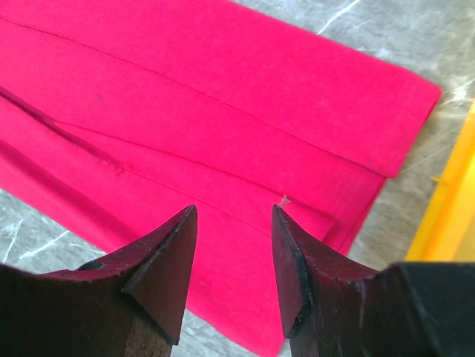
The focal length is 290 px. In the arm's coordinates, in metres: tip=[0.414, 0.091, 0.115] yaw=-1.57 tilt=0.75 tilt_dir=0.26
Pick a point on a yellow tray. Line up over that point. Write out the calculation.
Yellow tray: at (444, 238)
Spot straight below the gripper: (265, 181)
Offset right in the picture ≈ 0.113 m
Offset up in the picture ≈ -0.019 m
Picture right, in the arm's axes = (cos(yaw), sin(yaw)) = (cos(-1.57), sin(-1.57)) = (0.001, -1.000)
Picture up, in the arm's axes = (-sin(yaw), cos(yaw)) = (1.000, 0.001)
Move = offset right · picture right + offset up · picture up = 0.113 · (0.001, -1.000) + (-0.019) · (1.000, 0.001) = (-0.019, -0.113) m
New position = tip + move = (0.414, 0.091) + (-0.019, -0.113) = (0.395, -0.022) m
Distance to move = √((-0.019)² + (-0.113)²) = 0.115 m
Lined up before moving (within 0.02 m)? 0.115 ≥ 0.02, so no
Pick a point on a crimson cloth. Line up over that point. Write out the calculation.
Crimson cloth: at (144, 109)
Spot straight below the gripper: (265, 181)
Offset right in the picture ≈ -0.108 m
Offset up in the picture ≈ 0.060 m
Picture right, in the arm's axes = (cos(yaw), sin(yaw)) = (cos(-1.57), sin(-1.57)) = (0.001, -1.000)
Picture up, in the arm's axes = (-sin(yaw), cos(yaw)) = (1.000, 0.001)
Move = offset right · picture right + offset up · picture up = -0.108 · (0.001, -1.000) + 0.060 · (1.000, 0.001) = (0.060, 0.108) m
New position = tip + move = (0.414, 0.091) + (0.060, 0.108) = (0.474, 0.199) m
Distance to move = √(0.060² + 0.108²) = 0.124 m
Lined up before moving (within 0.02 m)? 0.124 ≥ 0.02, so no
